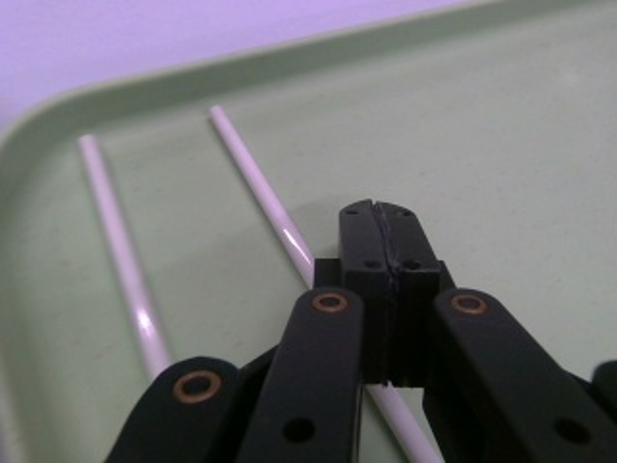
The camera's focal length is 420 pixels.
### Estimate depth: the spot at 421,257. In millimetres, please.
Looks like 80 mm.

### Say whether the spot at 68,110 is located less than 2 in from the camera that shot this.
No.

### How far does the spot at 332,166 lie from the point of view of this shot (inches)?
The camera is 4.8 in from the spot at 332,166.

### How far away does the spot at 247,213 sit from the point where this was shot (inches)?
I'd estimate 4.4 in.

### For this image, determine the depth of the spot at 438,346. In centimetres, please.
That's 7.0 cm.

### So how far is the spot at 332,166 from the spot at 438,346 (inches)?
Close to 2.6 in.

